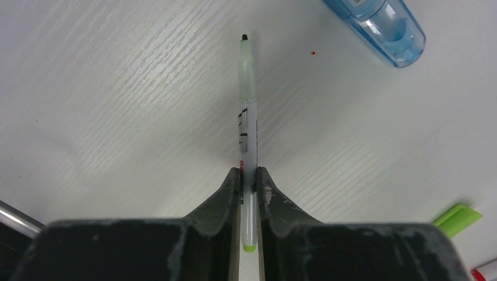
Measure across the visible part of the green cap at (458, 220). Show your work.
True size ≈ 1.7 cm
Endpoints: (449, 208), (464, 228)
Size in pixels = √((464 − 449)² + (228 − 208)²) = 25 px
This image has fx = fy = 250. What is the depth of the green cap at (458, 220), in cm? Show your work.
Distance = focal length × true size ÷ size in pixels = 250 × 1.7 ÷ 25 = 17.0 cm
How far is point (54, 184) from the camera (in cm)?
15.6
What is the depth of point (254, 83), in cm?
13.9
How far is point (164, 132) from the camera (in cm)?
14.7
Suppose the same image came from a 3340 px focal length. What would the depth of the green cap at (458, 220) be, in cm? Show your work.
Distance = focal length × true size ÷ size in pixels = 3340 × 1.7 ÷ 25 = 227.1 cm
